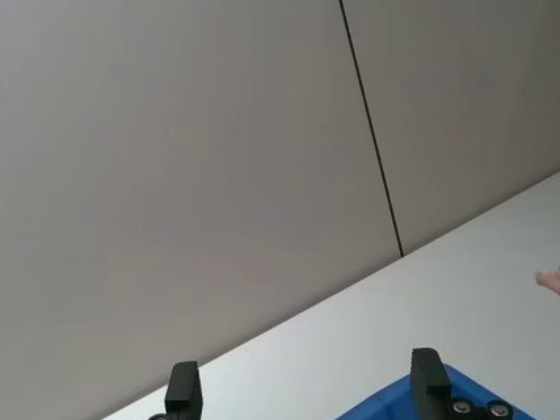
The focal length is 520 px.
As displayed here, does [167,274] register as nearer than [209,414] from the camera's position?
No

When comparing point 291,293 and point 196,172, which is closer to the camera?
point 196,172

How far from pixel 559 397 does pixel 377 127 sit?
34.3 cm

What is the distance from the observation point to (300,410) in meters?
0.45

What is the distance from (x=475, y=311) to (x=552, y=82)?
410mm

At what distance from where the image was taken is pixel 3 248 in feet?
1.50

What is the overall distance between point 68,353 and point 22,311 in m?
0.06

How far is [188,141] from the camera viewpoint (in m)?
0.52

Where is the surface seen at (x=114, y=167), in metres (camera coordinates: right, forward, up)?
(-0.157, 0.490, 0.041)

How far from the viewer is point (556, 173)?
76.0cm

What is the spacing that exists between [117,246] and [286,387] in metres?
0.21

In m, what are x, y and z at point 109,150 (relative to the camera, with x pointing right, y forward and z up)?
(-0.161, 0.486, 0.057)

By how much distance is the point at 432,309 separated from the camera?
53.5 cm

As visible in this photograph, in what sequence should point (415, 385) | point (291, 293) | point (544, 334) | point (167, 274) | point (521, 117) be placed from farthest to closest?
point (521, 117) > point (291, 293) > point (167, 274) > point (544, 334) > point (415, 385)

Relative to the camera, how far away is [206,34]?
50.8 centimetres

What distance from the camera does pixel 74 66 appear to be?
1.510ft

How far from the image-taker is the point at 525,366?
1.391 ft

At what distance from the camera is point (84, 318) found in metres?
0.50

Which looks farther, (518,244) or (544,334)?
(518,244)

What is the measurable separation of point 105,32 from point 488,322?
1.468ft

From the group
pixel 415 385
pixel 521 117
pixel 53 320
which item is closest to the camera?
pixel 415 385

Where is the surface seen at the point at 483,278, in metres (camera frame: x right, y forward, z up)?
(0.220, 0.560, -0.074)

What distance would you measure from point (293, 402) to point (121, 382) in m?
0.18
